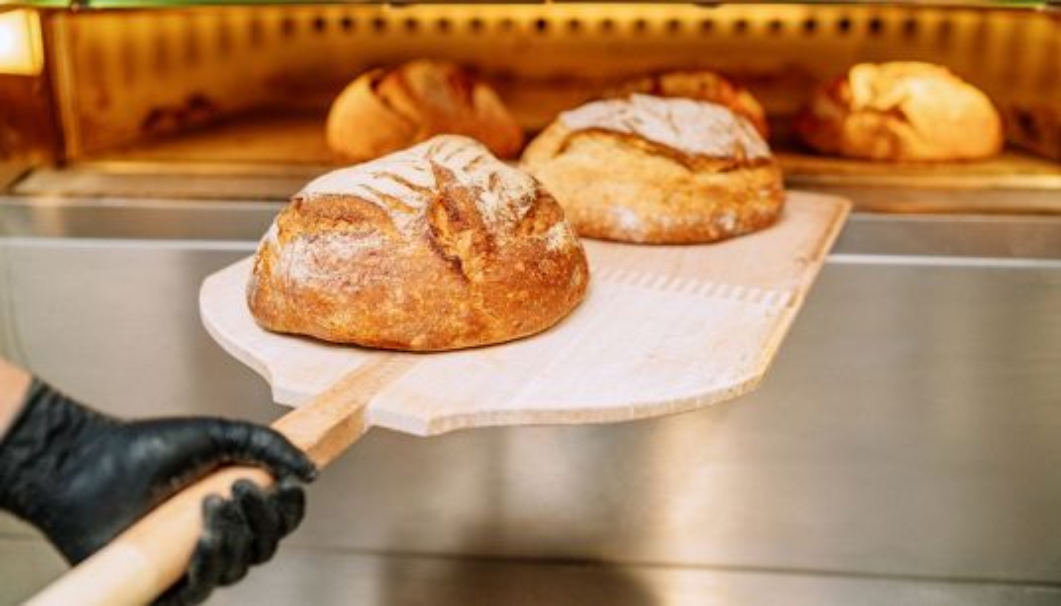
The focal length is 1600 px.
dist the surface at (1022, 498) to the round bread loaf near (418, 254): 0.67m
farther target (the round bread loaf near (418, 254), the surface at (1022, 498)): The surface at (1022, 498)
depth at the surface at (901, 484): 1.52m
